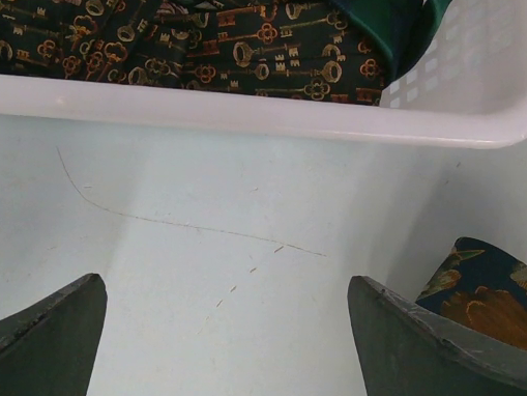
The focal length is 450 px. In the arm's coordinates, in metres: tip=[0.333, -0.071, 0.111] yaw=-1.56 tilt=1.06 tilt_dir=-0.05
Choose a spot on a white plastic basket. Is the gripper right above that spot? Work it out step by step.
White plastic basket: pixel (477, 97)
Going straight down, the gripper lands at: (204, 298)
Gap right in the picture ~ 0.115 m
Gap up in the picture ~ 0.085 m
Picture right, in the arm's axes = (cos(yaw), sin(yaw)) = (cos(-1.56), sin(-1.56)) = (0.011, -1.000)
Picture up, in the arm's axes = (-sin(yaw), cos(yaw)) = (1.000, 0.011)
Move = gap right * picture right + gap up * picture up = 0.115 * (0.011, -1.000) + 0.085 * (1.000, 0.011) = (0.086, -0.114) m
Target = tip + move = (0.333, -0.071) + (0.086, -0.114) = (0.419, -0.185) m
Length of the move = sqrt(0.086**2 + (-0.114)**2) = 0.143 m
Lined up (within 0.02 m)? 0.143 >= 0.02, so no
